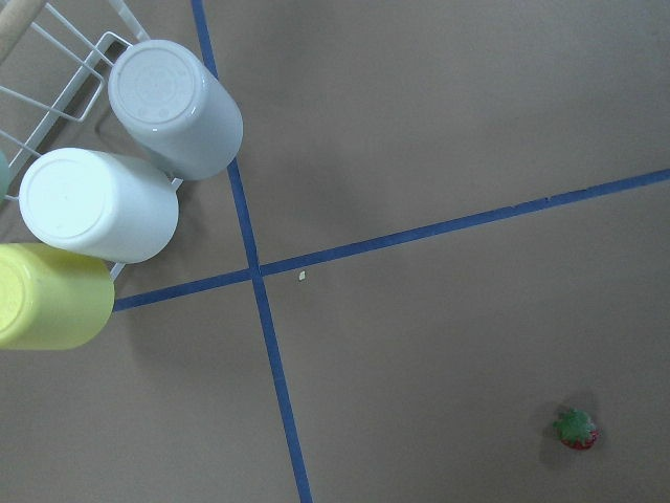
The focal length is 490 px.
Q: If a short strip of tape had to go all the way around its width, which is it less likely to reach around, the strawberry at column 578, row 432 or the cup at column 169, row 102?
A: The cup
Q: A horizontal scan of the image sees the cup at column 169, row 102 before the strawberry at column 578, row 432. At which edge, left or right, does the scan finish?
A: Right
Q: Should the robot plan a wider path for the strawberry at column 578, row 432 than for the cup at column 169, row 102?
A: No
Q: If the strawberry at column 578, row 432 were stacked directly on top of the cup at column 169, row 102, which way would the strawberry at column 578, row 432 have to shift sideways in the image: right or left?
A: Left
